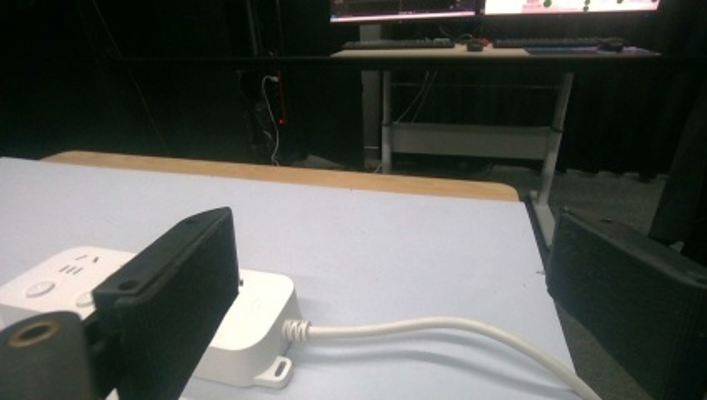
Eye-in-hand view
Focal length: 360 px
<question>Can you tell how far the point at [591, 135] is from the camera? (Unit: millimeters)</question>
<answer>2014 millimeters</answer>
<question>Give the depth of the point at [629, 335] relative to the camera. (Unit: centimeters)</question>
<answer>6.9 centimeters</answer>
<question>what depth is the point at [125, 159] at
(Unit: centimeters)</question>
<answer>62.9 centimeters</answer>
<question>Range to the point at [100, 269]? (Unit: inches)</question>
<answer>10.7 inches</answer>
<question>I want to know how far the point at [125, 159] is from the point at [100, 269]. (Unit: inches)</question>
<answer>17.0 inches</answer>
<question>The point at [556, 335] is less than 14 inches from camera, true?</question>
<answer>yes</answer>
